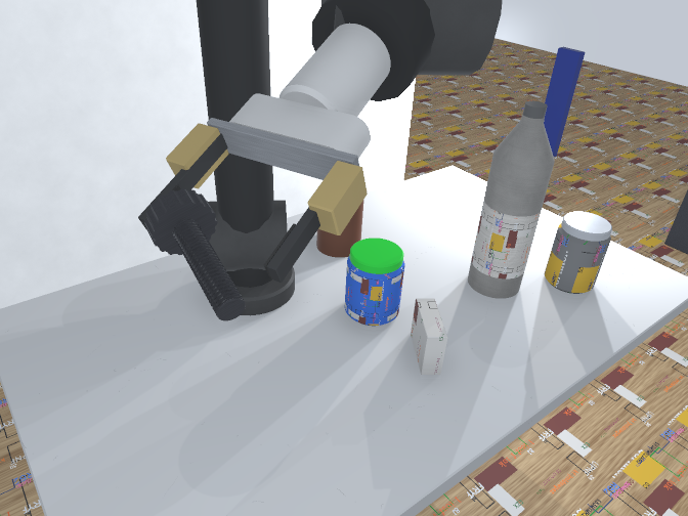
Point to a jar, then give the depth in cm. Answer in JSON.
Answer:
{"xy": [577, 252], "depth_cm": 88.1}

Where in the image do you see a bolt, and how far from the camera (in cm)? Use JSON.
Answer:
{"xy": [186, 230], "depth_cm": 30.4}

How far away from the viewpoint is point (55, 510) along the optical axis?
1.864 ft

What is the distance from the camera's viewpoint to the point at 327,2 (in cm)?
37.2

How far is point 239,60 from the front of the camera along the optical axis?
0.640m

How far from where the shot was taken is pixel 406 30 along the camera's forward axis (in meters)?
0.362

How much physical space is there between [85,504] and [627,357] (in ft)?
5.501

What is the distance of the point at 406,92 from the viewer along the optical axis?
1387 mm

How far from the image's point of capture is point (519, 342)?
81.9 cm

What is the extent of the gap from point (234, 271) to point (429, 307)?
0.297 m

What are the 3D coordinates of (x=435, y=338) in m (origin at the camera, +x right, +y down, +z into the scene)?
(0.120, 0.105, 0.717)

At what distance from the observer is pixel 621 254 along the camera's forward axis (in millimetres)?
1041

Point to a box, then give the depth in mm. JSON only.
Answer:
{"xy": [428, 336], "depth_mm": 717}

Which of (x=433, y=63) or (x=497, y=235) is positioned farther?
(x=497, y=235)

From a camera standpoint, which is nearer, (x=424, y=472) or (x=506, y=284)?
(x=424, y=472)

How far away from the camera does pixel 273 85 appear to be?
114.2 cm

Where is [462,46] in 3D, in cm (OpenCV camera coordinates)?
(8.6, -15.4, 40.0)

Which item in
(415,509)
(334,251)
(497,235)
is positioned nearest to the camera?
(415,509)

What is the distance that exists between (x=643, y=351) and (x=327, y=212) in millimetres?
1823

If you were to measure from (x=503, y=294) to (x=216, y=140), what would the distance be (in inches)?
26.20
